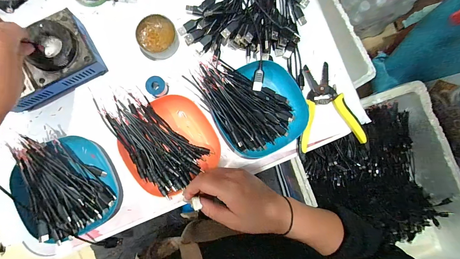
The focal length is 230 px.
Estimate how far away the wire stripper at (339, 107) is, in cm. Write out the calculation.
Edge pixels: (304, 65), (304, 153)
True span ~ 14.9 cm
Apparent span = 153 - 65 = 88 px
Depth = focal length * true span / apparent span = 230 * 14.9 / 88 = 38.9 cm
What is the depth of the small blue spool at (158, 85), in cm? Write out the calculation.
Edge pixels: (145, 86), (168, 86)
True span ~ 3.8 cm
Apparent span = 168 - 145 = 23 px
Depth = focal length * true span / apparent span = 230 * 3.8 / 23 = 38.0 cm
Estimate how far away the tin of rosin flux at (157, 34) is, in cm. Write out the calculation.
Edge pixels: (157, 13), (157, 60)
True span ~ 7.6 cm
Apparent span = 60 - 13 = 47 px
Depth = focal length * true span / apparent span = 230 * 7.6 / 47 = 37.2 cm
